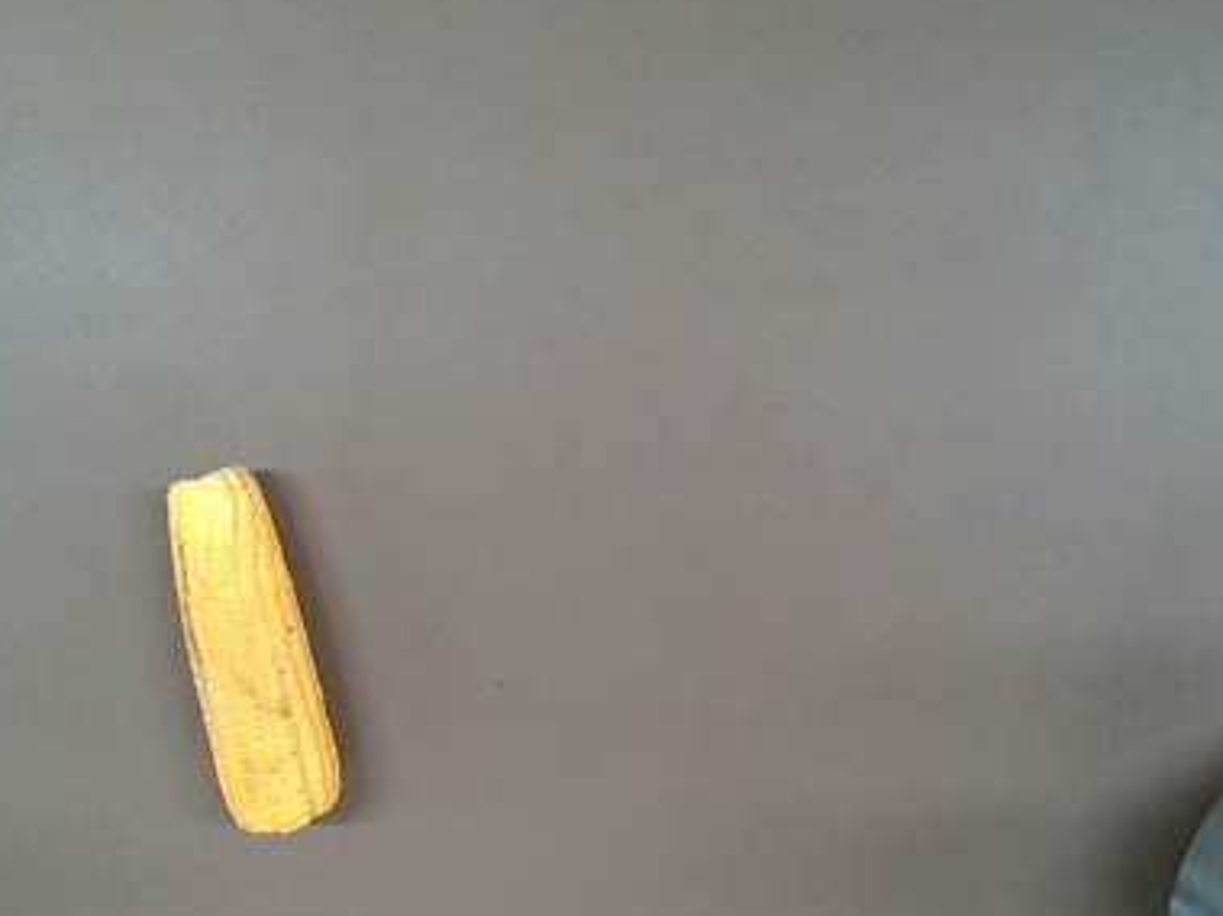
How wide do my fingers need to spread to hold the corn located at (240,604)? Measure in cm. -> 4.7 cm
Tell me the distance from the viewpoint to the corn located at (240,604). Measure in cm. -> 51.1 cm
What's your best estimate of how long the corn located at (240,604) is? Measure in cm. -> 15.2 cm
